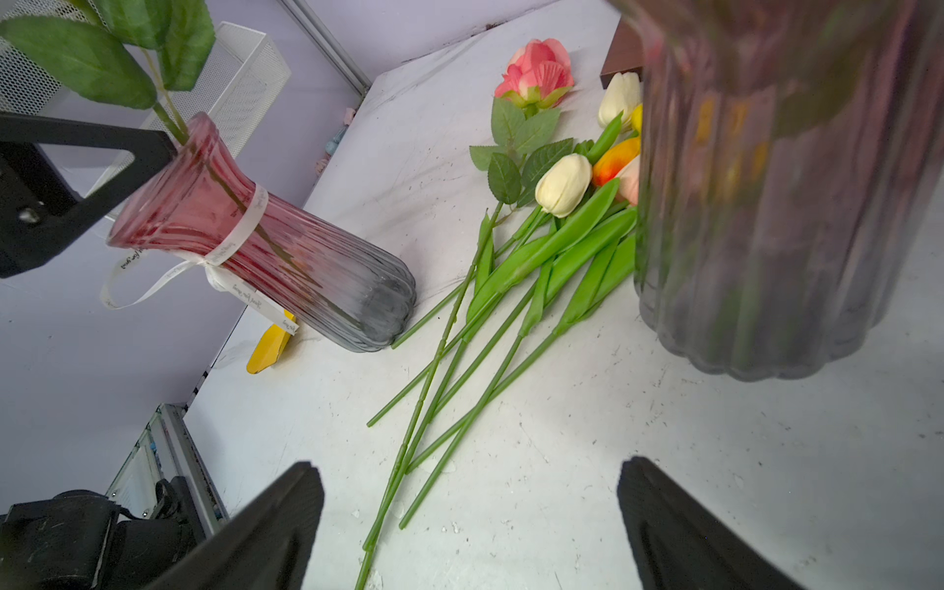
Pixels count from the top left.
the depth at the stem at 486,394? Roughly is fine. -> Somewhere near 26 cm.
Please say if the stem at 486,394 is on the left or right of the tool. -> right
